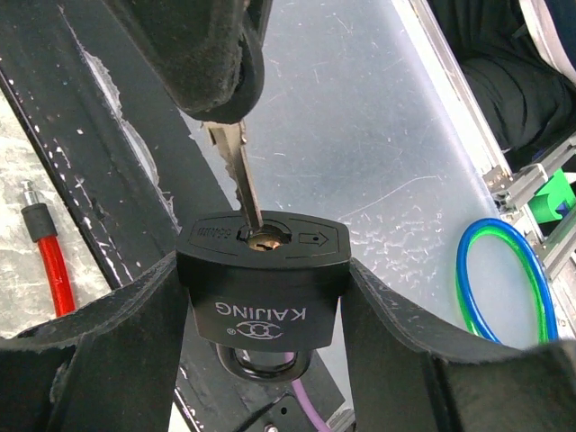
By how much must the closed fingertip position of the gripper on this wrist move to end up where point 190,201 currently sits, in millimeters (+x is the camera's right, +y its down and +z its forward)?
(-79, -32, 195)

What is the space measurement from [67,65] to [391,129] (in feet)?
1.198

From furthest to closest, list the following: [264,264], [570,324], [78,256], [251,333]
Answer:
[570,324]
[78,256]
[251,333]
[264,264]

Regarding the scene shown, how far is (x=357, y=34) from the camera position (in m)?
0.508

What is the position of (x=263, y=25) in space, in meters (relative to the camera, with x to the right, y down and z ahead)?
(-0.005, -0.041, 0.083)

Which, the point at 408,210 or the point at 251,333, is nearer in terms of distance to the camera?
the point at 251,333

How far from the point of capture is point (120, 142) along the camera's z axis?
327mm

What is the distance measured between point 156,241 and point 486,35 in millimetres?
828

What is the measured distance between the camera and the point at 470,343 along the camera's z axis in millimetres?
70

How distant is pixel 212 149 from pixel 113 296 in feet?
0.927

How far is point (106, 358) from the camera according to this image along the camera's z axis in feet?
0.234

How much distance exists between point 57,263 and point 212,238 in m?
0.209

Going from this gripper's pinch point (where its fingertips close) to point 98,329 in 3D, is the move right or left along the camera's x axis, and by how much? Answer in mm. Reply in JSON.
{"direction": "left", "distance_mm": 30}

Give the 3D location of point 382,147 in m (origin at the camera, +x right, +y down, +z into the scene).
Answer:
(0.118, -0.086, 0.485)

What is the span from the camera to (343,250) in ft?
0.408

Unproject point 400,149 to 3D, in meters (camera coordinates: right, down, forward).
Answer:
(0.145, -0.085, 0.500)

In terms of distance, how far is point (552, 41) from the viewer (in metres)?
0.749

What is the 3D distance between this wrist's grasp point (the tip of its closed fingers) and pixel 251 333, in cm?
2.7

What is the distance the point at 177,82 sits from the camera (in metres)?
0.082

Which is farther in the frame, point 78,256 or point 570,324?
point 570,324

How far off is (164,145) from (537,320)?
564mm

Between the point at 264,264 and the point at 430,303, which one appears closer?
the point at 264,264

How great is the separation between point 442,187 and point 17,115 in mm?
477

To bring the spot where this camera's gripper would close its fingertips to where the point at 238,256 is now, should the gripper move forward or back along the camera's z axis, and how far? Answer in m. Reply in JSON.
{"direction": "back", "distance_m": 0.029}

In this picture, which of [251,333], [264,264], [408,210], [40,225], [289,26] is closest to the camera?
[264,264]

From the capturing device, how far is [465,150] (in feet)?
1.887

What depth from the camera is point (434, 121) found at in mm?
548
